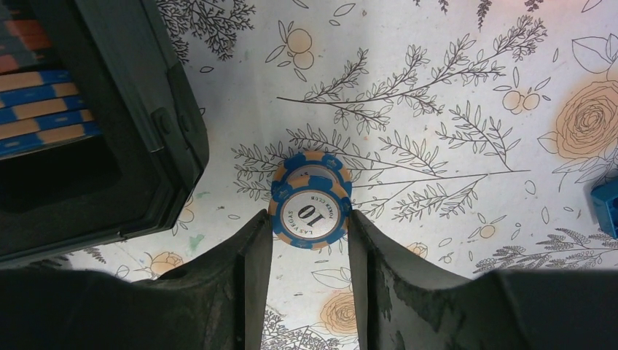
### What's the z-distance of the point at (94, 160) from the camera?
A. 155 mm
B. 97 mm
B.

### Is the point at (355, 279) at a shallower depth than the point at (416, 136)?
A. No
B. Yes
B.

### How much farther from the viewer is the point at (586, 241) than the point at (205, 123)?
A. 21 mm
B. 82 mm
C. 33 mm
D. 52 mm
D.

